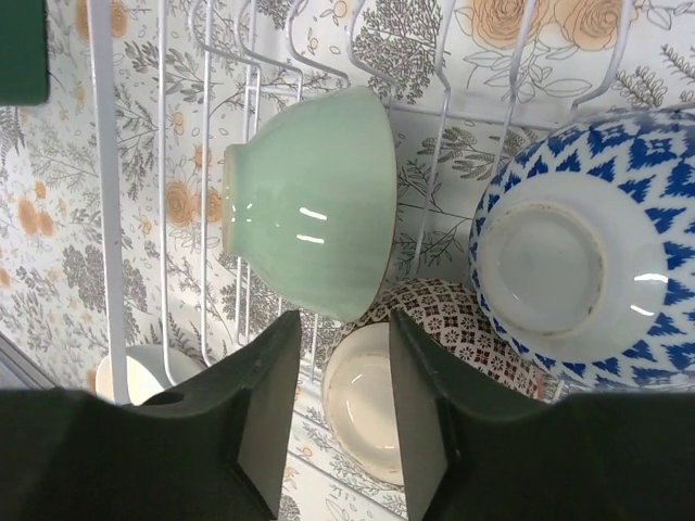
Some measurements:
Is the white bowl at 148,380 on the gripper's right or left side?
(A) right
(B) left
(B) left
Need the left-right offset of the mint green bowl at 310,187 wrt the fingertips. (in inches)
0.6 inches left.
how far till the fingertips are even with the mint green bowl at 310,187
(A) 2.1 inches
(B) 1.0 inches
(A) 2.1 inches
Approach-axis distance from fingertips to the white bowl at 148,380, please.
(A) 5.0 inches
(B) 2.6 inches
(B) 2.6 inches
The distance from the gripper fingertips to the brown patterned bowl at 358,396 is what?
(A) 2.4 inches
(B) 1.1 inches
(A) 2.4 inches
